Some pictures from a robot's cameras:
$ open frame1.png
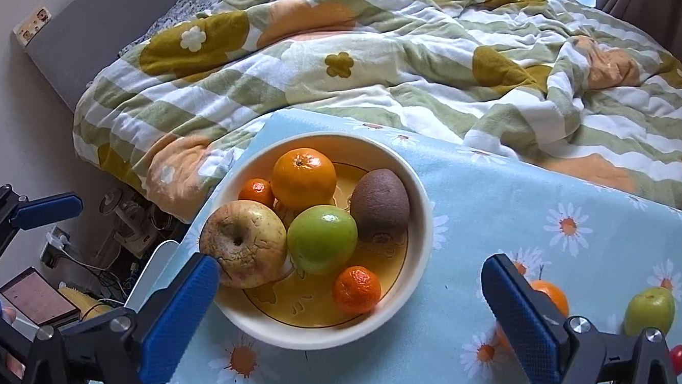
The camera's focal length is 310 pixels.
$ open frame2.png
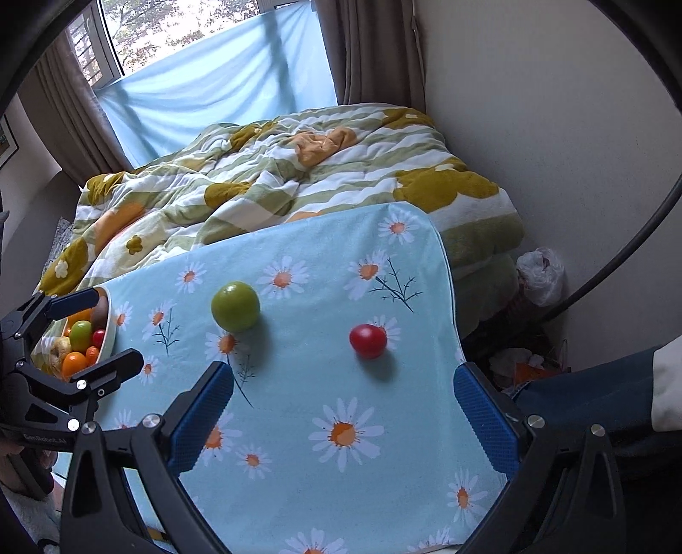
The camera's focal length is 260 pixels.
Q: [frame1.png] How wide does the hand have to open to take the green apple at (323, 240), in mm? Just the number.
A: 54
